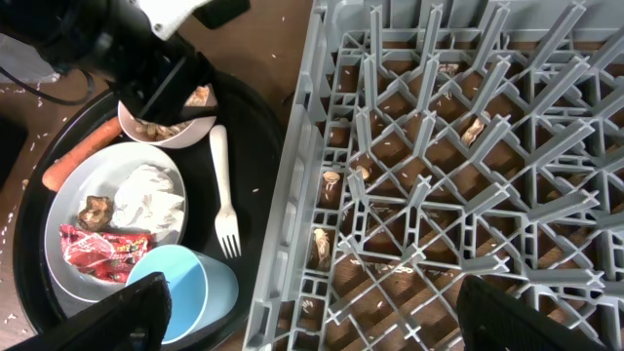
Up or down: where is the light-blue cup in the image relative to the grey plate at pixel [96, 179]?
down
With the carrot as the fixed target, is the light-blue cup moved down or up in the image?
up
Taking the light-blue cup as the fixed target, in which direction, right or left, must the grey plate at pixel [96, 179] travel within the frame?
right
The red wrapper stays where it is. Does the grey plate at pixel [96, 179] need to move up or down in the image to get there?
down
